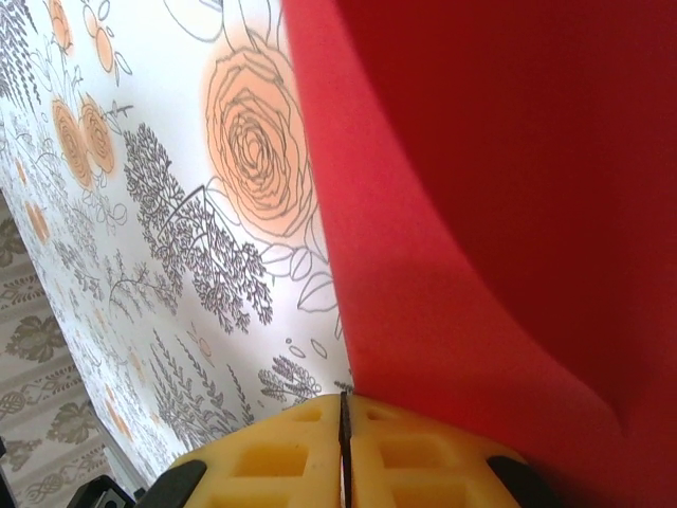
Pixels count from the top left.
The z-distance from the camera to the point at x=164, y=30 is 4 in.
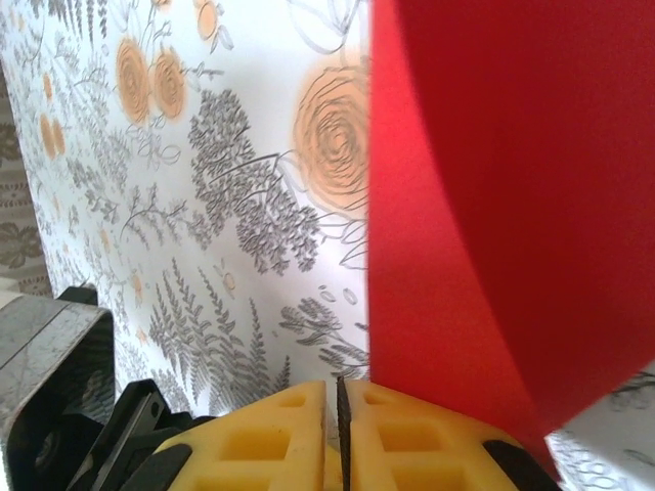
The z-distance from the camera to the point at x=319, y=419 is 3 in.
